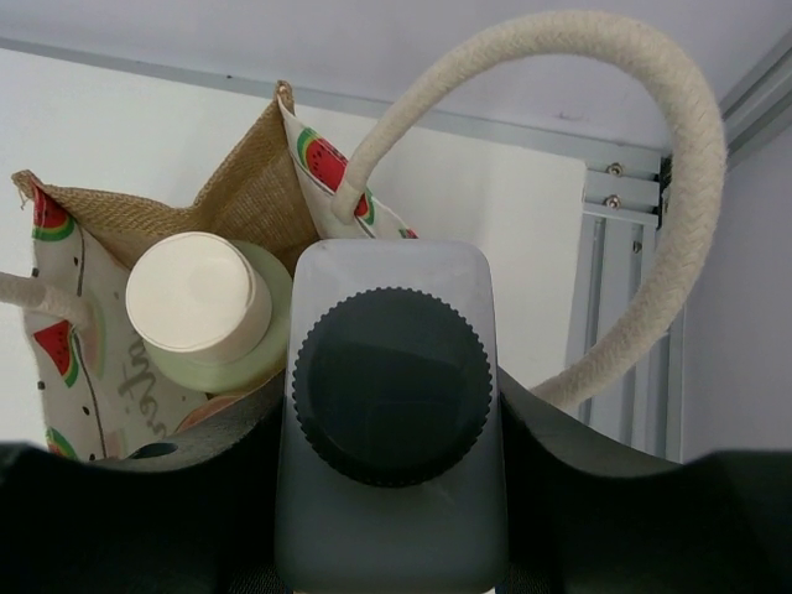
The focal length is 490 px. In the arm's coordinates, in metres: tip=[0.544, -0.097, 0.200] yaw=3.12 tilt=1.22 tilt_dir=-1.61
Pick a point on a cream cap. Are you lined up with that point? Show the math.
Cream cap: pixel (198, 297)
Going straight down, the gripper lands at: (397, 354)
Error right in the image ≈ -0.074 m
Error up in the image ≈ 0.027 m
Image right, in the arm's axes = (cos(yaw), sin(yaw)) = (cos(3.12), sin(3.12)) = (-1.000, 0.022)
Image up, in the arm's axes = (-sin(yaw), cos(yaw)) = (-0.022, -1.000)
Move = error right × image right + error up × image up = -0.074 × (-1.000, 0.022) + 0.027 × (-0.022, -1.000) = (0.073, -0.029) m
Target = tip + move = (0.544, -0.097) + (0.073, -0.029) = (0.617, -0.126) m
Length of the move = √(0.073² + (-0.029)²) = 0.079 m
Lined up (within 0.02 m)? 0.079 ≥ 0.02, so no
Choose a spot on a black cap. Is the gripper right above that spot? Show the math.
Black cap: pixel (386, 408)
Going straight down, the gripper lands at: (397, 354)
Error right in the image ≈ -0.003 m
Error up in the image ≈ -0.023 m
Image right, in the arm's axes = (cos(yaw), sin(yaw)) = (cos(3.12), sin(3.12)) = (-1.000, 0.022)
Image up, in the arm's axes = (-sin(yaw), cos(yaw)) = (-0.022, -1.000)
Move = error right × image right + error up × image up = -0.003 × (-1.000, 0.022) + (-0.023) × (-0.022, -1.000) = (0.004, 0.023) m
Target = tip + move = (0.544, -0.097) + (0.004, 0.023) = (0.548, -0.074) m
Length of the move = √(0.004² + 0.023²) = 0.023 m
Lined up (within 0.02 m)? 0.023 ≥ 0.02, so no
